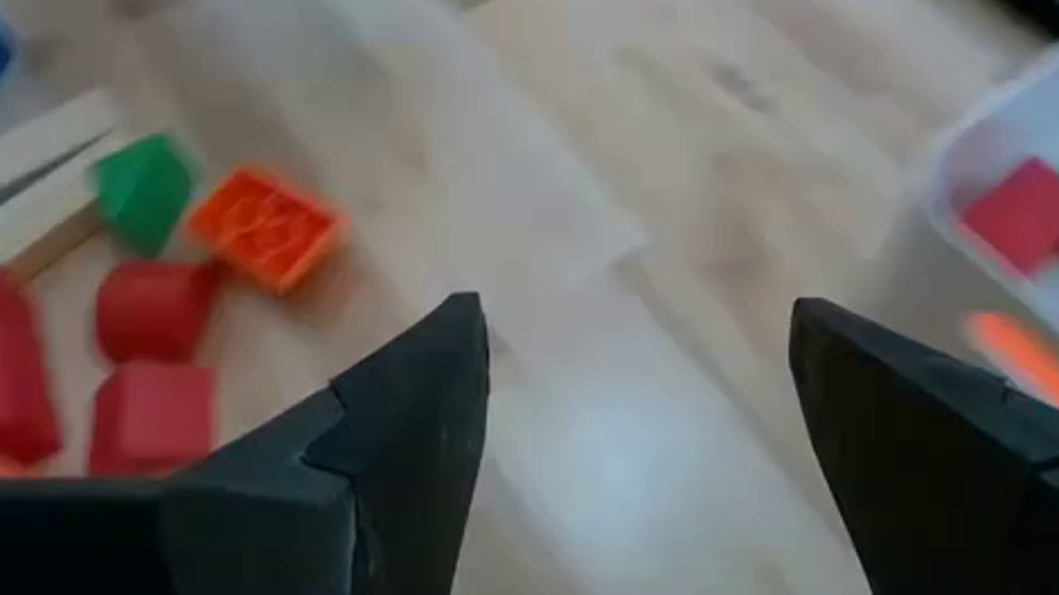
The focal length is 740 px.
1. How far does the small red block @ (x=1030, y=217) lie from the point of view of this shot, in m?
Maybe 0.259 m.
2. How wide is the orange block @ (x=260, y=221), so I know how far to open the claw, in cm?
I'd estimate 3.4 cm.
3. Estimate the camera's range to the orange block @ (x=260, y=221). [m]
It's about 0.260 m away.
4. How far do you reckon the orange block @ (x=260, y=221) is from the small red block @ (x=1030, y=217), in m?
approx 0.273 m
